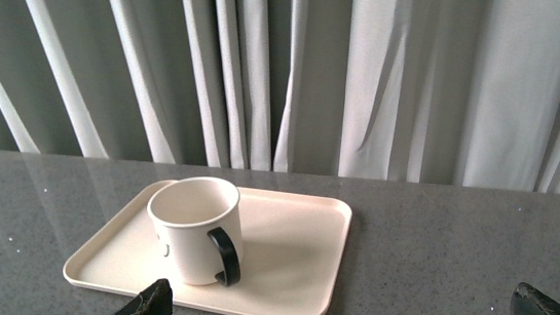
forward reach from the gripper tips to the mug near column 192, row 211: 31.7cm
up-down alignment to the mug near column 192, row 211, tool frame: 17.1cm down
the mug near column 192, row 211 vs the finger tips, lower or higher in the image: Higher
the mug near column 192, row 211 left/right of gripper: Left
